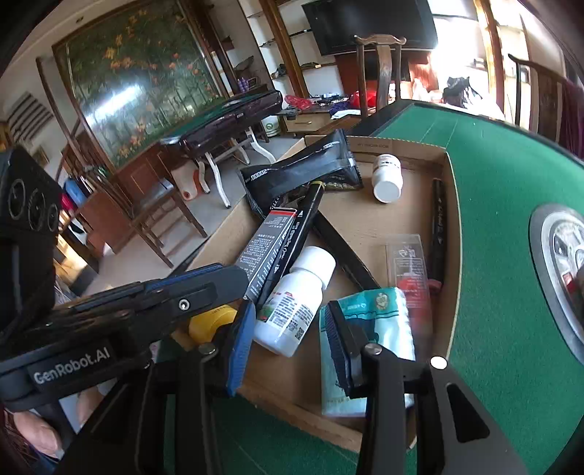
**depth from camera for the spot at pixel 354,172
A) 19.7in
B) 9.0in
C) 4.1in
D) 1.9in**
B) 9.0in

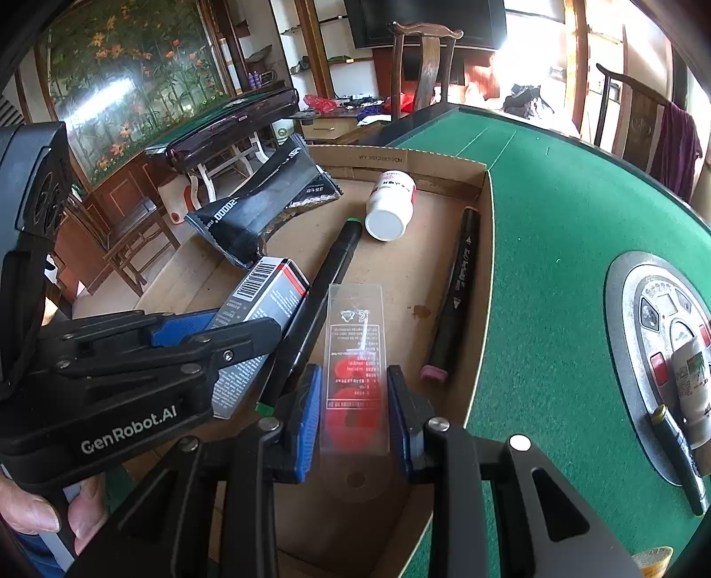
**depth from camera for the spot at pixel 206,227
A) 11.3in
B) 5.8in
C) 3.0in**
B) 5.8in

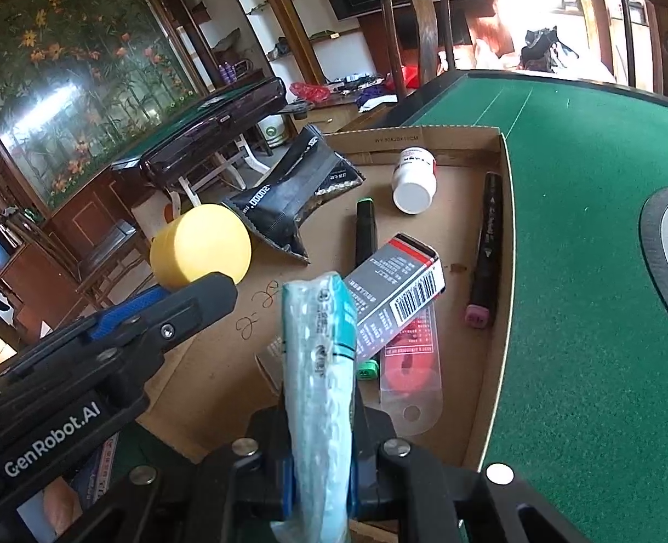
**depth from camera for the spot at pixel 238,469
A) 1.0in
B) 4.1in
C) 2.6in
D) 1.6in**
C) 2.6in

